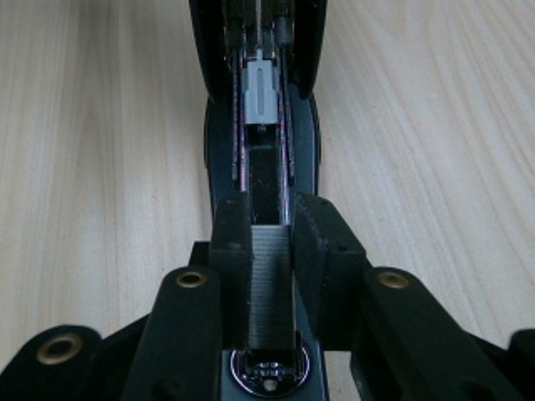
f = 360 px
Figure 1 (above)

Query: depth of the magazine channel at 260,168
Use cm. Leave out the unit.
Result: 11.7
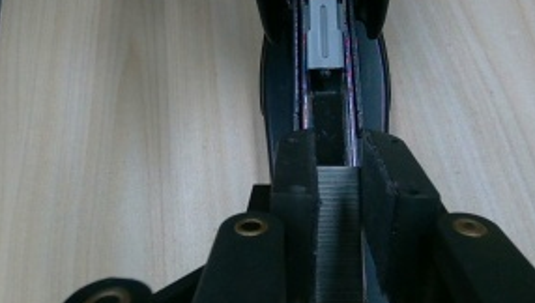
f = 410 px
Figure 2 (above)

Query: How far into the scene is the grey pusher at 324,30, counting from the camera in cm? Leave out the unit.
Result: 13.6
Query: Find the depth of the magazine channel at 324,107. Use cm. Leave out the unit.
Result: 11.3
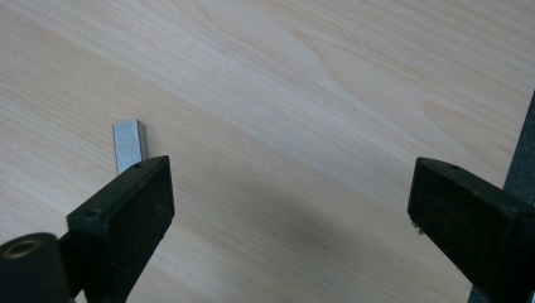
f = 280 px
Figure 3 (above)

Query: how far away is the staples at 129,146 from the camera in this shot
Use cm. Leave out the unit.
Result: 13.6
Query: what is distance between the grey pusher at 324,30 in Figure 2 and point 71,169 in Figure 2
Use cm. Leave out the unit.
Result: 12.1
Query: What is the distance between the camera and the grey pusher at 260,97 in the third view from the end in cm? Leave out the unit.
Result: 13.4
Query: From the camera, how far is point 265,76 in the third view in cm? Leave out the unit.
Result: 15.8
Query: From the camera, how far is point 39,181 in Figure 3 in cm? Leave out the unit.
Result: 14.1
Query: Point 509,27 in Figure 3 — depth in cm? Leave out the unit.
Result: 17.2
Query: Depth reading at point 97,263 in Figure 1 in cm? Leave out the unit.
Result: 15.8
